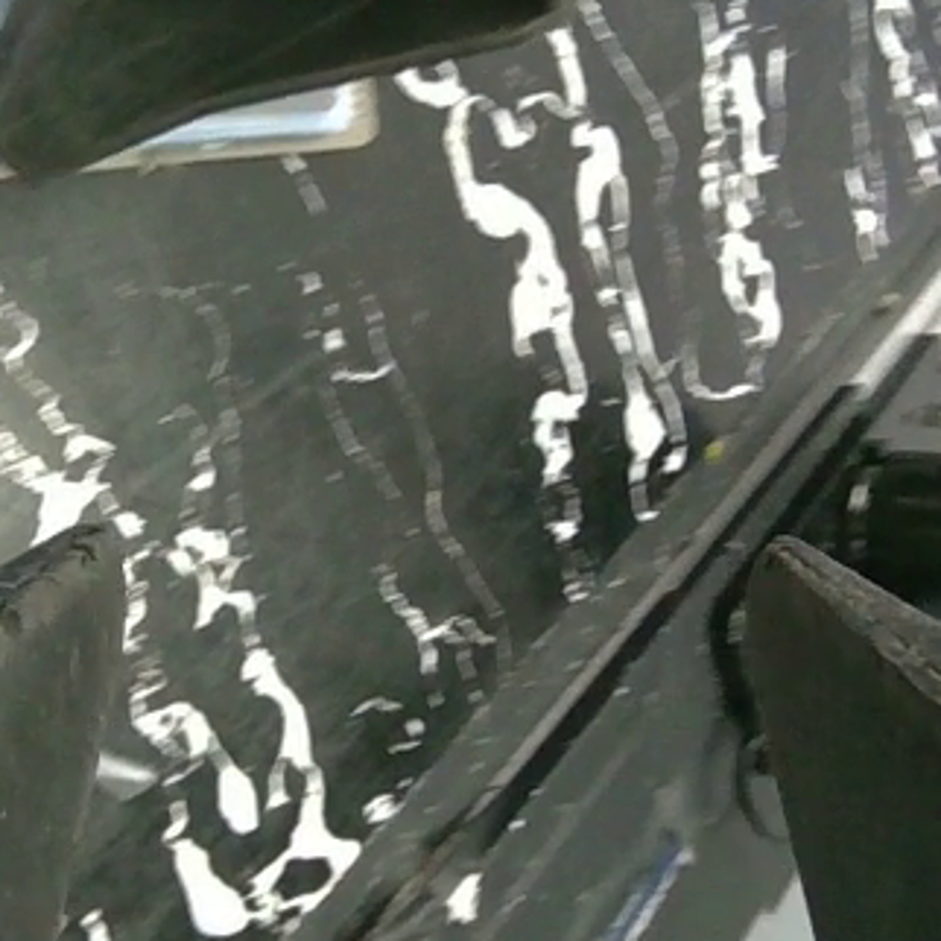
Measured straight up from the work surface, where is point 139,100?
55 mm.
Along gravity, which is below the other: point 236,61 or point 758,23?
Point 758,23.
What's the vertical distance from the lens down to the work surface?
198 mm.
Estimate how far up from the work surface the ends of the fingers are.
98 mm.
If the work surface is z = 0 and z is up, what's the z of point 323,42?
72 mm.
